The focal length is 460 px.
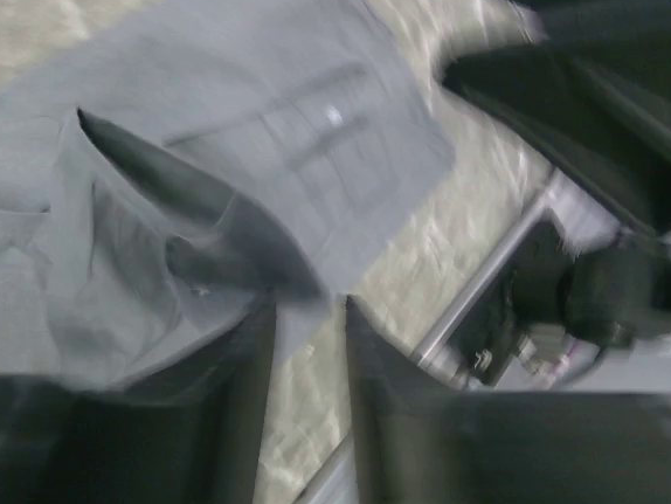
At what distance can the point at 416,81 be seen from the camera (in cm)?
42.6

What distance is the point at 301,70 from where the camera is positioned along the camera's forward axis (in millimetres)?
363

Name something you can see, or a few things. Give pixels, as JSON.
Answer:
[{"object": "cloth", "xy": [296, 298]}]

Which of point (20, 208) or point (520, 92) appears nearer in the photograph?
point (520, 92)

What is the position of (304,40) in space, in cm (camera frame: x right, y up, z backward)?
(-2.5, 17.0, -36.4)

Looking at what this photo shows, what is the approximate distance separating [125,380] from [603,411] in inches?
11.89

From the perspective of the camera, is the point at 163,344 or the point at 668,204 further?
the point at 163,344

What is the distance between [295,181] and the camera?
35.8cm

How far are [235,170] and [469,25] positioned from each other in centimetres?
30.3

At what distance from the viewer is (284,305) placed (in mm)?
348

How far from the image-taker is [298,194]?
0.359m

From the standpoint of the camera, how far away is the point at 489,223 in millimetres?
464

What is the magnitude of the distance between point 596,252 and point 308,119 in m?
0.258

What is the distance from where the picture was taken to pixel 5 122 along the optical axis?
0.859 ft

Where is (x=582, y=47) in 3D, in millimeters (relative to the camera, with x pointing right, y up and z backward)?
(60, 49, -110)

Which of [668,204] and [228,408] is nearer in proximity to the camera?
[228,408]

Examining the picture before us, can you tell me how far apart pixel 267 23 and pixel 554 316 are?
0.348m

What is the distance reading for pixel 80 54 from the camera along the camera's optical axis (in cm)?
28.6
